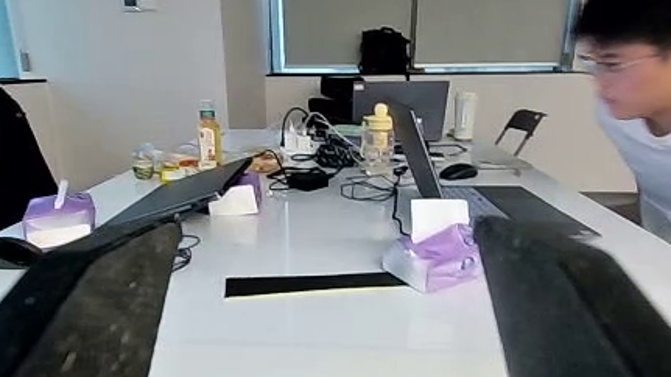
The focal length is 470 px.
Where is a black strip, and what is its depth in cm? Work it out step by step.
Position in the image: (316, 284)
Edges: (224, 288), (401, 280)
Size in pixels = sqrt((401 - 224)^2 + (288 - 280)^2) = 177 px
Real size: about 23.9 cm
Depth = focal length * real size / size in pixels = 470 * 23.9 / 177 = 63.5 cm
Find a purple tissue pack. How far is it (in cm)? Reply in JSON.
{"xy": [428, 259], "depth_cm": 61.9}
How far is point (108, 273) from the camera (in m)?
0.07
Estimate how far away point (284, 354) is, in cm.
48.6
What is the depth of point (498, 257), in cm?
9.1
